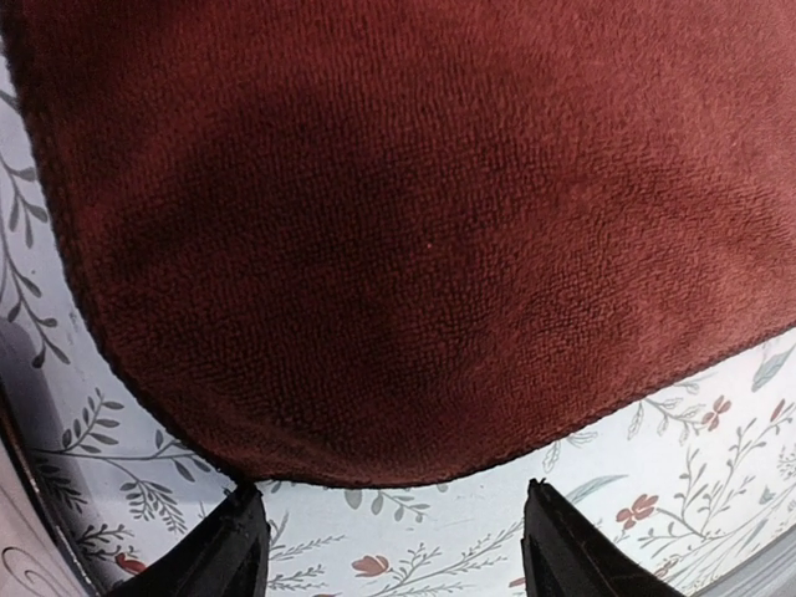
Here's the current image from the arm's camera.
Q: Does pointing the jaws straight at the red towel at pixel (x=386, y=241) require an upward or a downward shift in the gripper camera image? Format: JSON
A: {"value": "up"}
